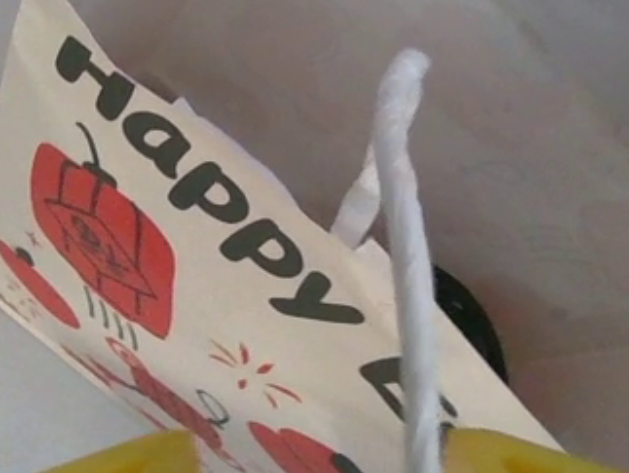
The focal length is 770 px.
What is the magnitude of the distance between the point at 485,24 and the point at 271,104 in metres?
0.111

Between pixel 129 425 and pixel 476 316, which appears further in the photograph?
pixel 129 425

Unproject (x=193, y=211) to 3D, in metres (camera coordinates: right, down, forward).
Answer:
(-0.022, -0.005, 0.140)

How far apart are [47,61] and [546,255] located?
20.7 centimetres

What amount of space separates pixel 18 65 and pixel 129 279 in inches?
2.53

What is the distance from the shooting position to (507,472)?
0.081 m

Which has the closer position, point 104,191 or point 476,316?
point 104,191

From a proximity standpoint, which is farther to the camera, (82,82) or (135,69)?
(135,69)

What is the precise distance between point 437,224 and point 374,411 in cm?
16.5

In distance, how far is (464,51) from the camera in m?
0.232

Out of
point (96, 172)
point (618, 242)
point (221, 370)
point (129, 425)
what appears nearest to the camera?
point (96, 172)

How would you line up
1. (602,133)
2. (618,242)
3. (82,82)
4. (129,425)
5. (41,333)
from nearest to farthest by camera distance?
(82,82)
(602,133)
(618,242)
(41,333)
(129,425)

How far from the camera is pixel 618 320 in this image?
28.1 centimetres

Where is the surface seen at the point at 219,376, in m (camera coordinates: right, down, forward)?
(-0.024, 0.035, 0.195)

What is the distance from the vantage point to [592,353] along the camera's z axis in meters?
0.300

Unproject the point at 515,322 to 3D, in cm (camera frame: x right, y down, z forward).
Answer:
(8.3, 3.5, 32.1)

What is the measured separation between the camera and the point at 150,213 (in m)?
0.150

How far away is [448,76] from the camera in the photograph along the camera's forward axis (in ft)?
0.798

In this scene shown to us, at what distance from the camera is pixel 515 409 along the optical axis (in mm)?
127

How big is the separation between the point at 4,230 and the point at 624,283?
20.4cm

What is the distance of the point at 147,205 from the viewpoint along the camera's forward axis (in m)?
0.148

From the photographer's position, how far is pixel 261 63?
291 millimetres

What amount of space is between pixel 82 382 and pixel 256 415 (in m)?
0.170
